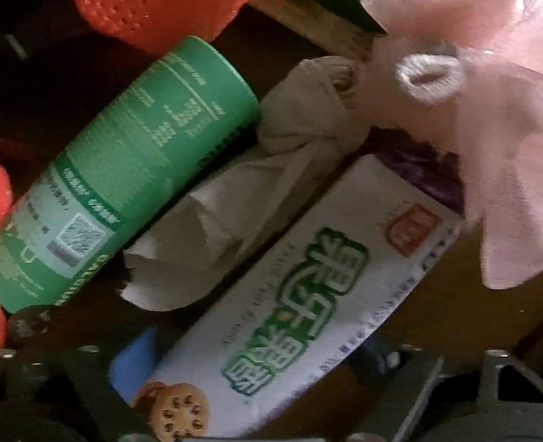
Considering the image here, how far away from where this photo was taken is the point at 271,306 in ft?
0.412

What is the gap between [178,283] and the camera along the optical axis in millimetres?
147

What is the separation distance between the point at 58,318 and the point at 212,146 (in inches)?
4.35

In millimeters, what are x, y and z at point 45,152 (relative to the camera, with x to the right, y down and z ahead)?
(-111, -35, 168)

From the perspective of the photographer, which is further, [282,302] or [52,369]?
[282,302]

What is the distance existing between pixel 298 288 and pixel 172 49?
0.319 ft

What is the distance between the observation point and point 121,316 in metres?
0.161

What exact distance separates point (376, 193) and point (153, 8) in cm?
10.7

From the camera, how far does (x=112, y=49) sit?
0.562ft

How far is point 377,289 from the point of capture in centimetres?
11.8

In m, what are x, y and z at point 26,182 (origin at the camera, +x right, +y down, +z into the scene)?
(-0.121, -0.020, 0.167)

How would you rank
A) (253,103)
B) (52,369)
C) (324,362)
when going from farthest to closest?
(253,103) → (324,362) → (52,369)

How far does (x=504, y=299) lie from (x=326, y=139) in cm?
12.0

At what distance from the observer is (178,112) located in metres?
0.133

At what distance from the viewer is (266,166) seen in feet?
0.465

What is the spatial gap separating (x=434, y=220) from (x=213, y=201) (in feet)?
0.249

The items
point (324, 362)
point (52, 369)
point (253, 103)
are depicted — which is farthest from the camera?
point (253, 103)

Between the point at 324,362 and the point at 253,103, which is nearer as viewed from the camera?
the point at 324,362

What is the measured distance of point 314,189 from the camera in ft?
0.463

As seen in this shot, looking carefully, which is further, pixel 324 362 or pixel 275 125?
pixel 275 125

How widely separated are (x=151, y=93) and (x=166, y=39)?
3.1 cm

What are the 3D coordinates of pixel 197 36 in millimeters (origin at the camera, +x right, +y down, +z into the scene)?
(-29, -75, 144)

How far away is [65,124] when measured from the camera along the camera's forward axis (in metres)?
0.169
